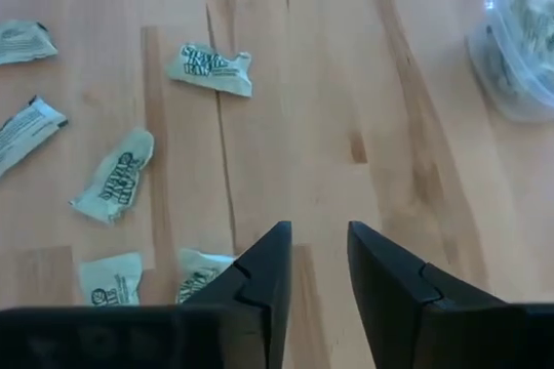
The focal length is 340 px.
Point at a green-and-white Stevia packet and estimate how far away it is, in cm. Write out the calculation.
Location: (200, 67)
Endpoints: (174, 60), (247, 75)
Span in pixels = sqrt((247 - 174)^2 + (75 - 60)^2) = 75 px
Real span: about 4.4 cm
Distance from the camera = focal length * real span / span in pixels = 340 * 4.4 / 75 = 19.9 cm
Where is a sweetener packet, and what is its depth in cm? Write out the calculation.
Location: (109, 276)
Endpoints: (80, 280), (140, 278)
Span in pixels = sqrt((140 - 80)^2 + (280 - 278)^2) = 60 px
Real span: about 3.2 cm
Distance from the camera = focal length * real span / span in pixels = 340 * 3.2 / 60 = 18.1 cm
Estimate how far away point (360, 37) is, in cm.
22.7
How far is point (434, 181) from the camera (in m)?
0.207
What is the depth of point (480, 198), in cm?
20.7
